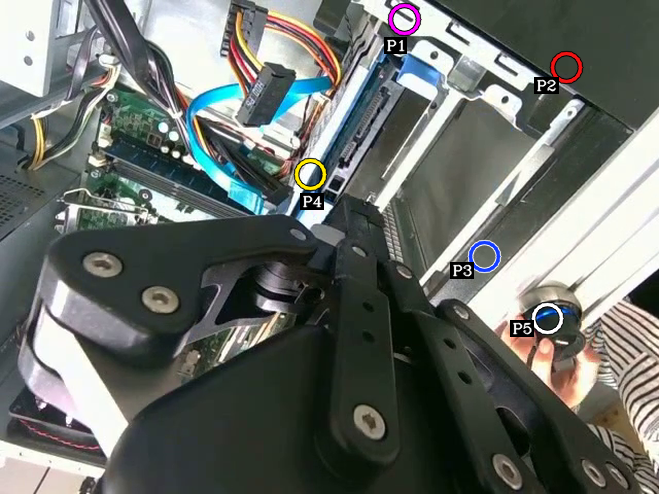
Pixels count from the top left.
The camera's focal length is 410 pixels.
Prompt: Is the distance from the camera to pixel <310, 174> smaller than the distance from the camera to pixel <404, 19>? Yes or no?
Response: no

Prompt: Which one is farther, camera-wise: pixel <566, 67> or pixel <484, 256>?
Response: pixel <484, 256>

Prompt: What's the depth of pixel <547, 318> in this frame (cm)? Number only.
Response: 41.0

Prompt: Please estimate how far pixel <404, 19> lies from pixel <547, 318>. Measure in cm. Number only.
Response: 36.5

